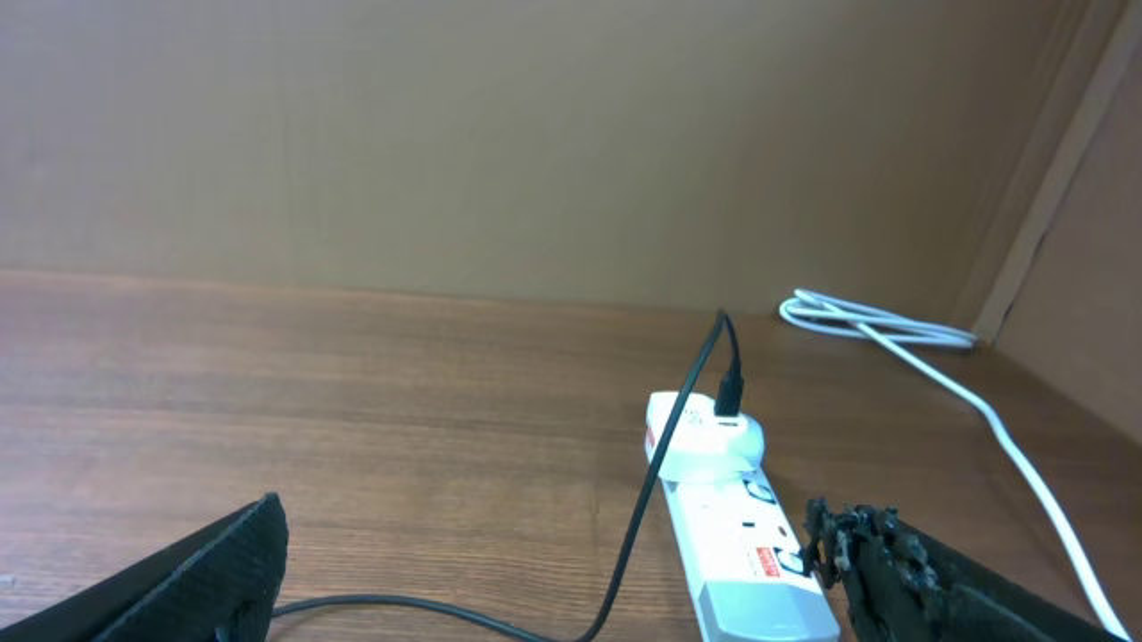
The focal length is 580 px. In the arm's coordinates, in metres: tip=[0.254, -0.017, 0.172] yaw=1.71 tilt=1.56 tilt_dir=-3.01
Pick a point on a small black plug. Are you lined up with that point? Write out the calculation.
Small black plug: pixel (727, 393)
Spot straight below the gripper: below the image
Gap right in the image ≈ 0.111 m
Gap up in the image ≈ 0.232 m
Image right, in the arm's axes = (cos(yaw), sin(yaw)) = (cos(1.71), sin(1.71)) = (-0.139, 0.990)
Image up, in the arm's axes = (-sin(yaw), cos(yaw)) = (-0.990, -0.139)
Move = gap right × image right + gap up × image up = 0.111 × (-0.139, 0.990) + 0.232 × (-0.990, -0.139) = (-0.245, 0.078) m
Target = tip + move = (0.254, -0.017) + (-0.245, 0.078) = (0.009, 0.061) m
Length of the move = √((-0.245)² + 0.078²) = 0.257 m
Lined up (within 0.02 m)? 0.257 ≥ 0.02, so no
